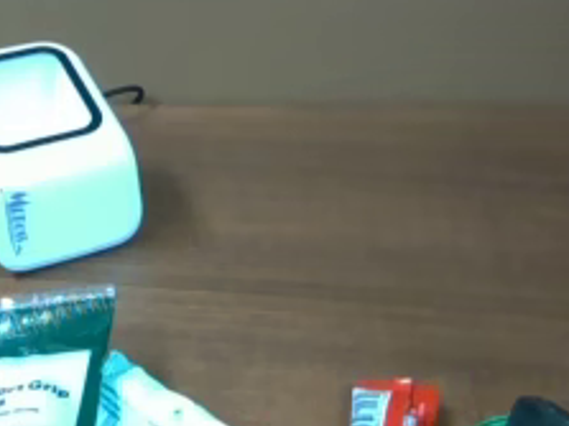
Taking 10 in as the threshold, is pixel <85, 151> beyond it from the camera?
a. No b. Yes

b.

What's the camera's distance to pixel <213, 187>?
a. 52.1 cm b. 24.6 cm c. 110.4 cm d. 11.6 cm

a.

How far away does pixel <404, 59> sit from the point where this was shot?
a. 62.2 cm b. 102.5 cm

a.

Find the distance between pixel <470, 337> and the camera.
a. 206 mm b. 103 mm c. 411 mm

c.

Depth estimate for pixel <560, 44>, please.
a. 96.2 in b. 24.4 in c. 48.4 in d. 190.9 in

b.

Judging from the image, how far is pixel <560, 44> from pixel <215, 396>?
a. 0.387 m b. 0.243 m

a.

